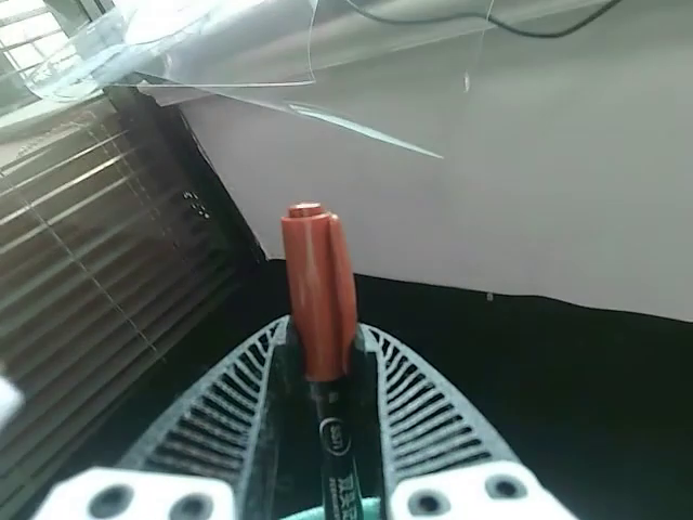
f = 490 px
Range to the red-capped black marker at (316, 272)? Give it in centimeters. about 13.1 cm
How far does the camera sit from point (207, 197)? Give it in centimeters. about 62.3 cm
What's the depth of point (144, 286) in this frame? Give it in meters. about 0.591 m
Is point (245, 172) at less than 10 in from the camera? no
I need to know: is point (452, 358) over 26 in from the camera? no
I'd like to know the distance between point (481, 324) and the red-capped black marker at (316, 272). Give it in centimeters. about 33.9 cm
